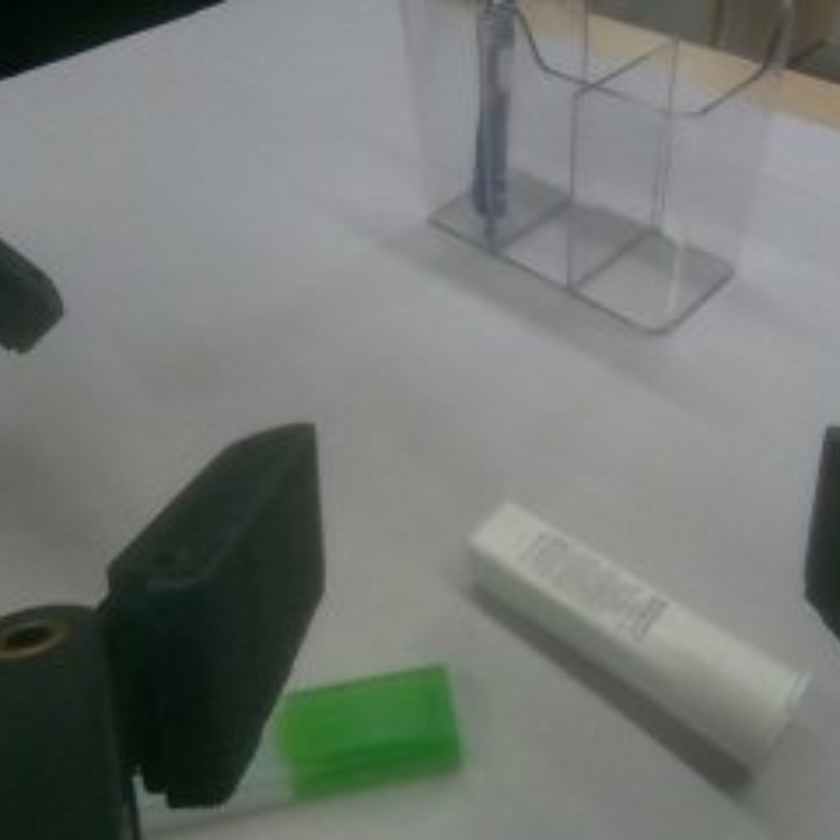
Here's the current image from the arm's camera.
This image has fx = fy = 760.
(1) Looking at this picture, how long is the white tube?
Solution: At full length, the white tube measures close to 85 millimeters.
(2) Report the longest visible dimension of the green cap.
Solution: Judging from the image, the green cap is about 41 millimeters long.
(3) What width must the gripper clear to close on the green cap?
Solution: A gripper closing on the green cap needs an opening of about 23 millimeters.
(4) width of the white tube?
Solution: A grasp on the white tube requires a jaw opening of about 21 millimeters.
